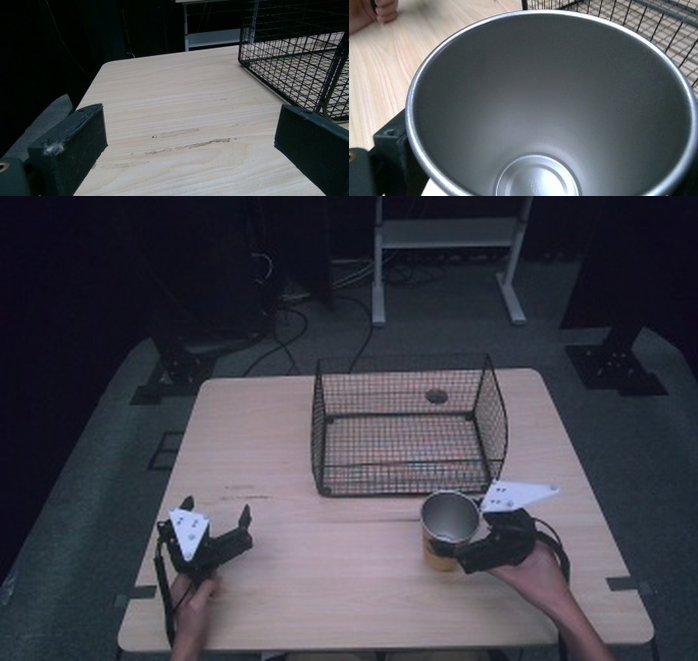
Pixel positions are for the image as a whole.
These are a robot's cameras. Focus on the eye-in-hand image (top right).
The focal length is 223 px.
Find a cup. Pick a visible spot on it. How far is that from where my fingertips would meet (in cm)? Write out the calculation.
Where the fingertips would meet: at (531, 97), depth: about 11.2 cm
Cup: at (553, 104), depth: about 11.5 cm
Forward = object depth - fingertip depth = 11.5 - 11.2 = 0.3 cm
Right of the fingertips: about 1.2 cm
Down from the fingertips: about 0.4 cm
Straight-line distance = sqrt(forward^2 + right^2 + down^2) = sqrt(0.3^2 + 1.2^2 + 0.4^2) = 1.3 cm
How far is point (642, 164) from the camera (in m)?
0.072
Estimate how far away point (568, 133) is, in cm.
11.9
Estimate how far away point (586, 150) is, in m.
0.111
